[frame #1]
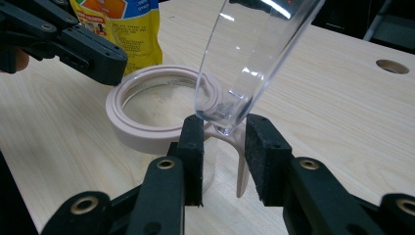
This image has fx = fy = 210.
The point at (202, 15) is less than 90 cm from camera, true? yes
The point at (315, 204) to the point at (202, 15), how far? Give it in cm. Roughly 54.8 cm.
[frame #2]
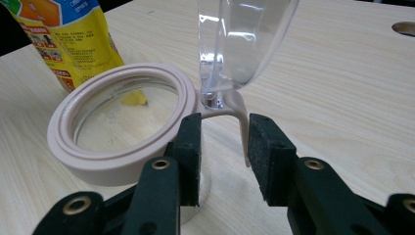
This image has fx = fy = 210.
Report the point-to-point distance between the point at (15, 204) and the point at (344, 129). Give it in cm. Close to 30.6 cm.
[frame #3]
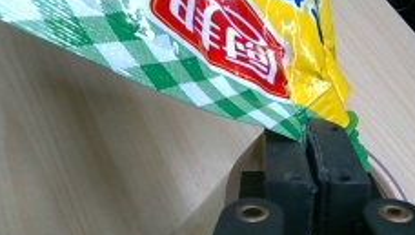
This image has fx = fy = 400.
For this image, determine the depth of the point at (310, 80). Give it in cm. Close to 11.4 cm.
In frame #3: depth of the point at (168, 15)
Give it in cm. It's 9.7 cm away.
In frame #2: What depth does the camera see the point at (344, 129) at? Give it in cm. I'd say 20.1 cm.
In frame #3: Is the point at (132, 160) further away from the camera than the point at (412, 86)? no
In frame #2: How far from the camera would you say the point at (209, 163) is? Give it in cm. About 19.2 cm.
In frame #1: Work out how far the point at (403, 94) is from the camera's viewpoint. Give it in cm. Roughly 31.5 cm from the viewpoint.
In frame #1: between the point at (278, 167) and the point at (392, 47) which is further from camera The point at (392, 47) is more distant.
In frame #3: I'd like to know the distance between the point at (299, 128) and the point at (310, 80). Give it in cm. The distance is about 2.3 cm.
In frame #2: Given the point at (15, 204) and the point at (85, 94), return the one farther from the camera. It would be the point at (15, 204).
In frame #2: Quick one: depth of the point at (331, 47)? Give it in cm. Somewhere near 29.7 cm.
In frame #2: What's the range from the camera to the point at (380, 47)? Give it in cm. Roughly 28.5 cm.
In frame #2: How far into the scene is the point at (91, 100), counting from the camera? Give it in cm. It's about 13.3 cm away.
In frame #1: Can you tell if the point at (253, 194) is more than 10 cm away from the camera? yes
